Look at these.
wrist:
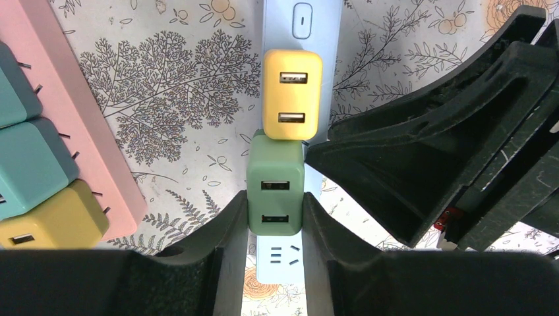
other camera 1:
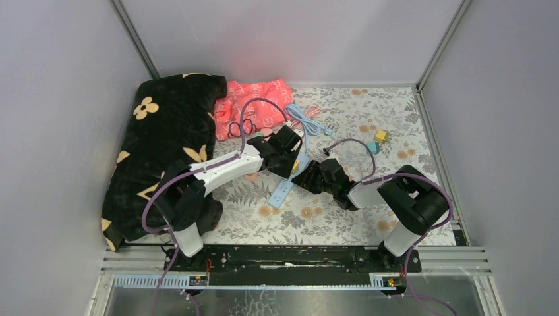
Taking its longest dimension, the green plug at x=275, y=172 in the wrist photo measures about 45 millimetres.
